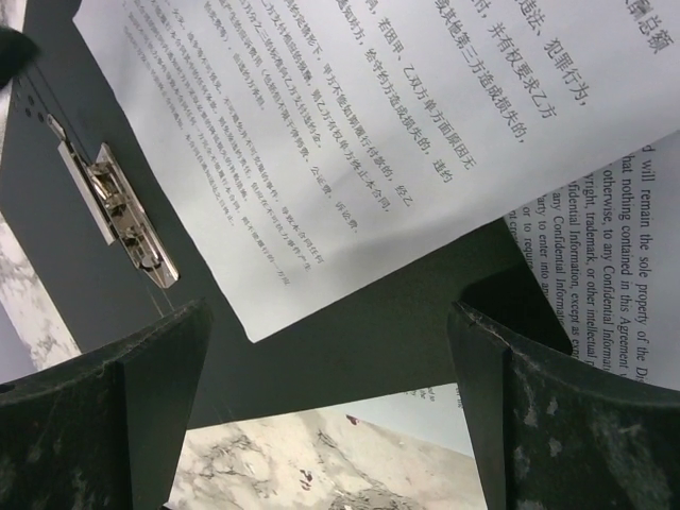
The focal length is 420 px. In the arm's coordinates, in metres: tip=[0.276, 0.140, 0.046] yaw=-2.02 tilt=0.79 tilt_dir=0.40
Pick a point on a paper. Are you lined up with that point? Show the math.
Paper: at (324, 140)
Where the gripper would land if lowered straight down: (375, 282)
Offset right in the image ≈ -0.022 m
Offset up in the image ≈ 0.056 m
Image right, in the arm's axes = (cos(yaw), sin(yaw)) = (cos(-2.02), sin(-2.02)) = (-0.434, -0.901)
Image up, in the arm's axes = (-sin(yaw), cos(yaw)) = (0.901, -0.434)
Move = offset right × image right + offset up × image up = -0.022 × (-0.434, -0.901) + 0.056 × (0.901, -0.434) = (0.060, -0.004) m
Goal = tip + move = (0.276, 0.140) + (0.060, -0.004) = (0.336, 0.136) m
Distance to move = √(0.060² + (-0.004)²) = 0.060 m
Lined up (within 0.02 m)? 0.060 ≥ 0.02, so no
